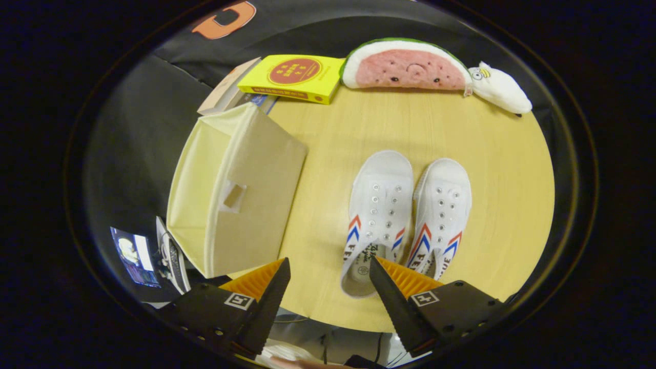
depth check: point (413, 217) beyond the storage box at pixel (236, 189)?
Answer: Yes
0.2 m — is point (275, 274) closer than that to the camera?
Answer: Yes
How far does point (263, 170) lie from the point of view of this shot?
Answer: 0.212 m
